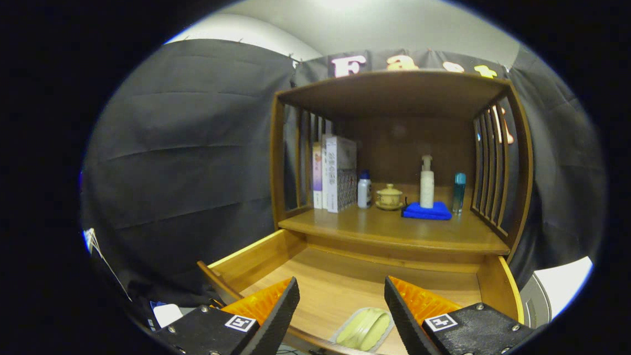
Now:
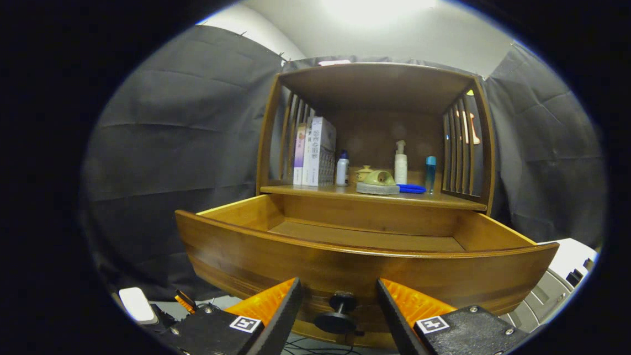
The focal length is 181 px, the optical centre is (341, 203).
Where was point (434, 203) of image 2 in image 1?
[454, 248]
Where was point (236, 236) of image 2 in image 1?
hidden
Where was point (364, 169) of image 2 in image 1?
[387, 190]
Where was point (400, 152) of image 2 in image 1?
[426, 168]
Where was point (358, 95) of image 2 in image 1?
[375, 105]
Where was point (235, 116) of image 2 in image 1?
[253, 127]
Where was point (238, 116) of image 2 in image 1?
[256, 127]
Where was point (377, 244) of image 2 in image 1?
hidden
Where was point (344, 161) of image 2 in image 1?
[365, 182]
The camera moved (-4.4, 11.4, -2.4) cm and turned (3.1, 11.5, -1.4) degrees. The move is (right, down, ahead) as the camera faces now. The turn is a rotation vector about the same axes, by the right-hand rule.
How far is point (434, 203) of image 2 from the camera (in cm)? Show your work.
Same point in image 1: (454, 248)
Lens distortion: too large to triangulate
Depth by eye ~ 32.7 cm
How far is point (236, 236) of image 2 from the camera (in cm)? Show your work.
Same point in image 1: hidden, so can't triangulate
Depth by eye ~ 14.7 cm
